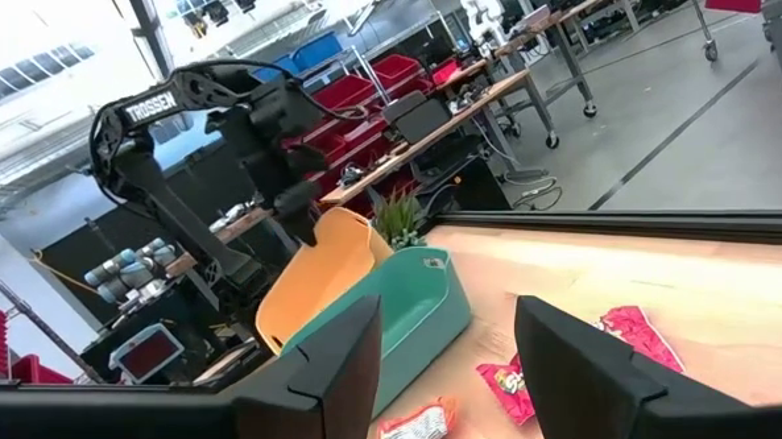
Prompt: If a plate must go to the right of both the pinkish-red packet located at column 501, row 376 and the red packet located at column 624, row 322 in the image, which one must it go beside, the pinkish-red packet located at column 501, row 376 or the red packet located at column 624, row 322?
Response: the red packet

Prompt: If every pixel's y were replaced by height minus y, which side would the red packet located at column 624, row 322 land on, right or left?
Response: right

